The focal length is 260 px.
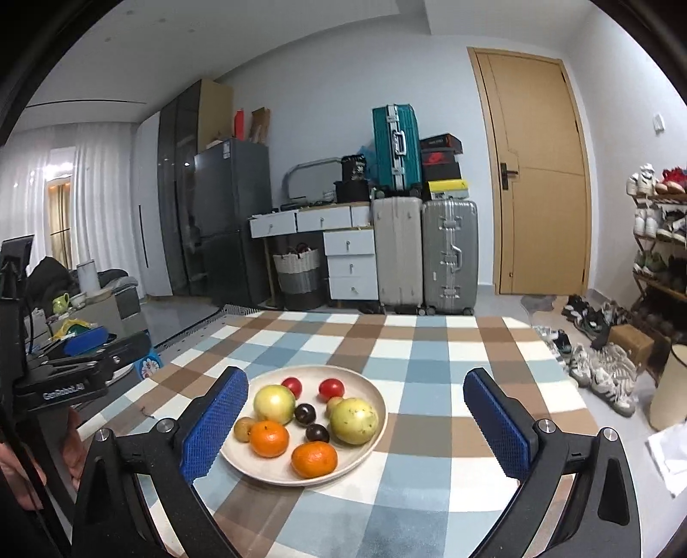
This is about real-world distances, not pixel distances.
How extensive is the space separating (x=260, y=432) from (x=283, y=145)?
283.0cm

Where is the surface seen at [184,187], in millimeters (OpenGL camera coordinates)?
(-1964, 1264, -2375)

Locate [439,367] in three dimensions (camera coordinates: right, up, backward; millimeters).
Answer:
(129, -108, -381)

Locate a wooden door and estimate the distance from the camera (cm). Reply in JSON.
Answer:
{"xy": [540, 180], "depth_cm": 180.2}

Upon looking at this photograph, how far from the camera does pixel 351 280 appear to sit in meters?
1.986

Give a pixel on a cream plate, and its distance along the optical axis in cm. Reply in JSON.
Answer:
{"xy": [257, 466], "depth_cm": 21.2}

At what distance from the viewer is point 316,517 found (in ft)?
0.536

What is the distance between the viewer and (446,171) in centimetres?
164.8

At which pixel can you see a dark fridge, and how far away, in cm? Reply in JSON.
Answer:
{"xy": [227, 222], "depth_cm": 218.7}

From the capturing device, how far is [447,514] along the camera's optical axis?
15.3 centimetres

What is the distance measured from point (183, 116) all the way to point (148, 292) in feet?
8.706

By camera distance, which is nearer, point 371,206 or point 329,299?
point 371,206

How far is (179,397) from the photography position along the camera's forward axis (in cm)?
32.1

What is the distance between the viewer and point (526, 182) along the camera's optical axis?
6.082ft

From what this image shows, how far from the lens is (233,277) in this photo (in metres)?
2.388

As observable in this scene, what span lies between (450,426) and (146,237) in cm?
420.3

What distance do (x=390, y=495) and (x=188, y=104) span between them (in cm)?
360.4

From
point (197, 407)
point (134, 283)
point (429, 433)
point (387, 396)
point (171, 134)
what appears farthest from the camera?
point (171, 134)

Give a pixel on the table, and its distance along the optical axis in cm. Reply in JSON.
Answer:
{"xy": [450, 351], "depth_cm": 42.3}

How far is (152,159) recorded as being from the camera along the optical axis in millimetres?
2389

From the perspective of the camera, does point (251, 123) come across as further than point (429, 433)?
Yes
